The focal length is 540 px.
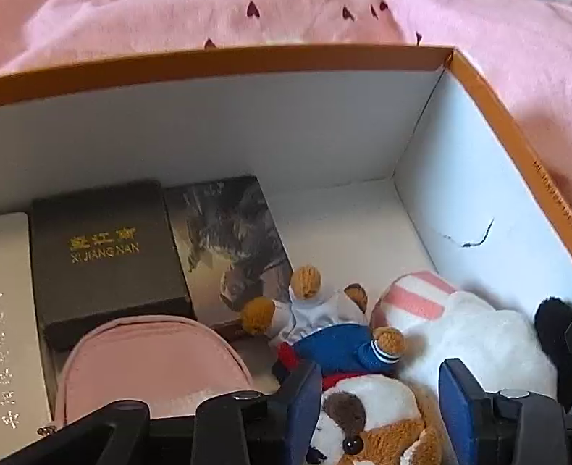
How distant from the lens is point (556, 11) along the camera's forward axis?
1.254ft

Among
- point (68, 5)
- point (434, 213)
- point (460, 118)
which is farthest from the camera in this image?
point (68, 5)

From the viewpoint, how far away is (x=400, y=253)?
1.075 feet

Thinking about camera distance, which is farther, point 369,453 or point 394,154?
point 394,154

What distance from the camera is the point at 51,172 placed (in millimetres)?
259

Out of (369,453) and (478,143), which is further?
(478,143)

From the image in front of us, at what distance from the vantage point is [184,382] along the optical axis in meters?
0.20

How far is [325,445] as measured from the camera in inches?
7.87

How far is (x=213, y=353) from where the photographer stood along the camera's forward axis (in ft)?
0.72

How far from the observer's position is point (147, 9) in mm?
355

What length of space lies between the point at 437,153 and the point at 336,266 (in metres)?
0.09

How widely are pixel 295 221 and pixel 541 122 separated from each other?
170 mm

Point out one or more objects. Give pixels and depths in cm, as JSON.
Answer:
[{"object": "orange box", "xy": [163, 66], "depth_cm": 23.4}, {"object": "brown bear plush", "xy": [368, 454], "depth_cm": 19.6}, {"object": "pink pouch", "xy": [150, 361], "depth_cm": 21.0}, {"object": "white plush", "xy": [483, 339], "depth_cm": 21.7}, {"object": "dark picture box", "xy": [230, 237], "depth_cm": 28.8}]

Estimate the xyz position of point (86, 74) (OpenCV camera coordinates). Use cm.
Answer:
(-9.0, -6.9, 22.2)

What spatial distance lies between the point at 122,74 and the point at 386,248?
7.37 inches

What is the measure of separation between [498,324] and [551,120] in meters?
0.17

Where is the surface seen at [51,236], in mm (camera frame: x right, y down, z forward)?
(-121, 1, 258)

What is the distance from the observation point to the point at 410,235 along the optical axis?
0.34 meters
